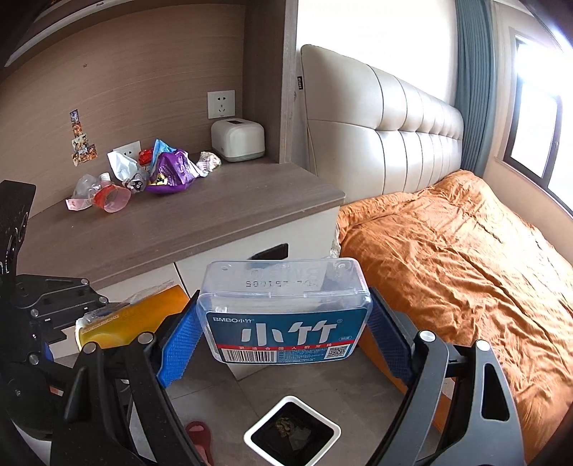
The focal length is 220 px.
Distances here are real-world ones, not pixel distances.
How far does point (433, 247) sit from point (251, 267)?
0.81 m

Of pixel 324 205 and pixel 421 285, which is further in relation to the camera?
pixel 421 285

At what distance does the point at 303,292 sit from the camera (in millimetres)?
94

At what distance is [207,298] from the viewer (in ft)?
0.29

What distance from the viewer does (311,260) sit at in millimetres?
111

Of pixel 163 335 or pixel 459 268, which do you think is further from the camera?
pixel 459 268

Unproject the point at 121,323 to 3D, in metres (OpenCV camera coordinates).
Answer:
(-0.103, 0.054, 0.101)

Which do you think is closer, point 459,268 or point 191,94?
point 191,94

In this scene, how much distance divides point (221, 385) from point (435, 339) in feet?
3.13

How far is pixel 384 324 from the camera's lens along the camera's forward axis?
84 mm

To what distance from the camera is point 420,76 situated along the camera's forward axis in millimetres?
925

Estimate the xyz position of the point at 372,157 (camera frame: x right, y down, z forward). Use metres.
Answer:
(0.310, -0.282, 0.711)

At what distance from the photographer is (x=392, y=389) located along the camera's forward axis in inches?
28.06

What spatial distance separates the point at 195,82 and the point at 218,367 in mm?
1058

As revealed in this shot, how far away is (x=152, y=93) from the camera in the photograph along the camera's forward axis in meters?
0.41

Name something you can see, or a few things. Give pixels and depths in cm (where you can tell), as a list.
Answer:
- blue label (287,312): 9.0 cm
- white tissue box (238,139): 48.1 cm
- orange cover (465,257): 64.9 cm
- white-rimmed trash bin (291,436)
- wooden-topped cabinet (215,212): 33.9 cm

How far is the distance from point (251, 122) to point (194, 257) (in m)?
0.39

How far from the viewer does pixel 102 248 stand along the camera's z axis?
25.4 centimetres
